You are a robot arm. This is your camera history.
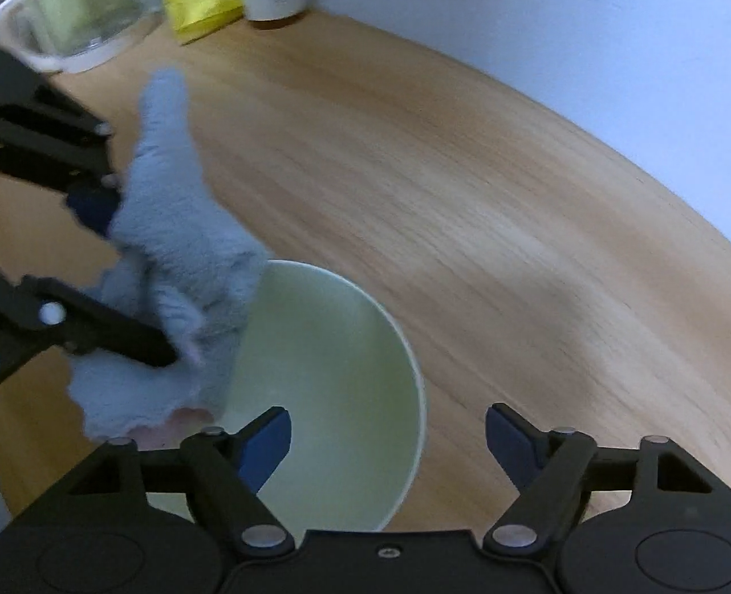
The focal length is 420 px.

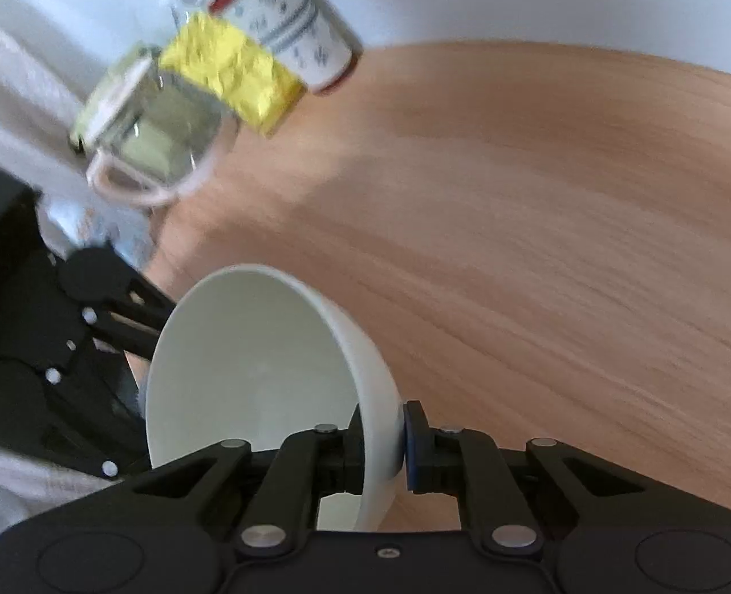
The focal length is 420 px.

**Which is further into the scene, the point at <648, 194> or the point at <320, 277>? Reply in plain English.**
I'd go with the point at <320, 277>.

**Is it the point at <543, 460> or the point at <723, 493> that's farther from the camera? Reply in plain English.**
The point at <723, 493>, by depth.

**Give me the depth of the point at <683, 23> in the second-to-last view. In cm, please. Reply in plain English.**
That's 17.0 centimetres.

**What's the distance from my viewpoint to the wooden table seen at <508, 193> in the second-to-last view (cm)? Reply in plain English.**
Roughly 25.9 centimetres.

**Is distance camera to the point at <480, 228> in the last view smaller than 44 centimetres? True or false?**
true

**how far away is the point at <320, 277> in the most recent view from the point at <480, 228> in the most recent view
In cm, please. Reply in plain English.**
~13.3 centimetres

